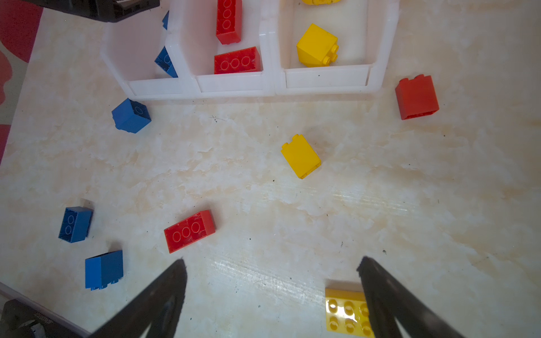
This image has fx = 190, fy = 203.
**Is it the yellow studded oblong brick at (345, 313) or the red square brick at (416, 98) that is closer to the gripper's fingertips?
Options: the yellow studded oblong brick | the red square brick**
the yellow studded oblong brick

**To open up space between the gripper and the yellow square brick at (301, 156), which way should the gripper move sideways?
Options: left | right**
left

**In the image, should the red square brick at (416, 98) move up or down to reach the yellow square brick at (301, 156)?
Options: up | down**
down

